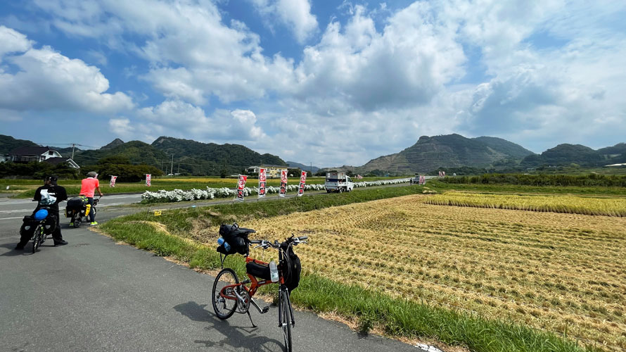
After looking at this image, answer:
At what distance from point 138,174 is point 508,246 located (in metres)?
49.4

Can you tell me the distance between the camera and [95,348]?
113 inches

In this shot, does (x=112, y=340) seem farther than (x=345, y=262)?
No

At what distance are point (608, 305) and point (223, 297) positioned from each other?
23.5 feet

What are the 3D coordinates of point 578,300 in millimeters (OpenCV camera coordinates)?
(5299, 2478, 5570)

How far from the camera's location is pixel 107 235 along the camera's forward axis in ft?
28.8

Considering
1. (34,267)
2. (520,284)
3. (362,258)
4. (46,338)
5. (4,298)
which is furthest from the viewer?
(362,258)

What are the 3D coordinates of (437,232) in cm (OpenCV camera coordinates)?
(571, 259, 1277)

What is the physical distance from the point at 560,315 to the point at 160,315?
20.8 ft

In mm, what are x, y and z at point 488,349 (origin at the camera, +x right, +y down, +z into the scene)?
(1815, 1793, 2887)

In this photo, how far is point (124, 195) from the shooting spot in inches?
977

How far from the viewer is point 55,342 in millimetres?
2949

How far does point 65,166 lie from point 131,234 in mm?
48750

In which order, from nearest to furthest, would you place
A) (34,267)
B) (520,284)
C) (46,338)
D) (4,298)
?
(46,338), (4,298), (34,267), (520,284)

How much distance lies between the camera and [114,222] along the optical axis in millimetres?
10562

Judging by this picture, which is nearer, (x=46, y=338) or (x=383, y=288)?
(x=46, y=338)

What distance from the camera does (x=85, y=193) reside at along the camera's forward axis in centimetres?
1009

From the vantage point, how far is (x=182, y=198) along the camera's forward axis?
68.1 ft

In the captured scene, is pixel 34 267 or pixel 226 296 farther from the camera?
pixel 34 267

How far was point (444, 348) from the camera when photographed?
9.95 feet

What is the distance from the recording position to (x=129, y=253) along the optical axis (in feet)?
22.3

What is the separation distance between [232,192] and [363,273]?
2038cm

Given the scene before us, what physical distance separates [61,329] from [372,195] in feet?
95.7
